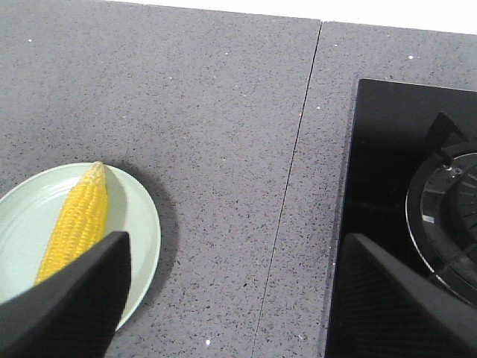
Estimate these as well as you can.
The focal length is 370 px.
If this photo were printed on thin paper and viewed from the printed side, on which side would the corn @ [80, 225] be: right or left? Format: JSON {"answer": "left"}
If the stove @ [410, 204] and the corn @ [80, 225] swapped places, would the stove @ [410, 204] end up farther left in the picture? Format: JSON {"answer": "yes"}
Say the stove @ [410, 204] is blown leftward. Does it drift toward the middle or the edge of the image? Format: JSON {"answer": "the middle"}
